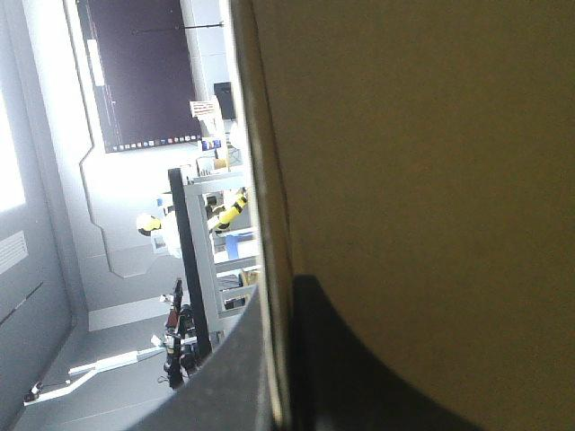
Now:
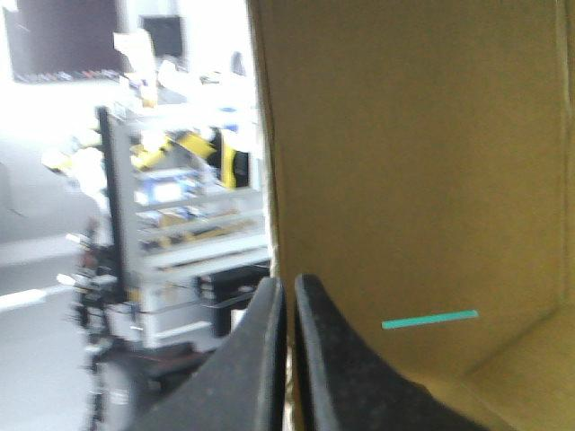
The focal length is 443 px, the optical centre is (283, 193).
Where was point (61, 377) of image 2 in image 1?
out of view
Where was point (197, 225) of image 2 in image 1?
hidden
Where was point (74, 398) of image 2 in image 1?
out of view
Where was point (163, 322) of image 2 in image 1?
hidden
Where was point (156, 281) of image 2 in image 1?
hidden
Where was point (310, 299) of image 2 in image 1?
on the gripper
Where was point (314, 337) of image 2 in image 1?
on the gripper
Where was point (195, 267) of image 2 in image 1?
hidden
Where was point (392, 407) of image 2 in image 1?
on the gripper
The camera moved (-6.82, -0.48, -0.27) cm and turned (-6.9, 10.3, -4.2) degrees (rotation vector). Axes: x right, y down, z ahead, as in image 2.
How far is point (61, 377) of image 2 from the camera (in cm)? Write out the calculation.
Match in image 1: out of view, so can't triangulate
Depth ≈ 308.9 cm
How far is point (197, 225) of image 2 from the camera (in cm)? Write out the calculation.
Match in image 1: hidden, so can't triangulate
Depth ≈ 221.3 cm
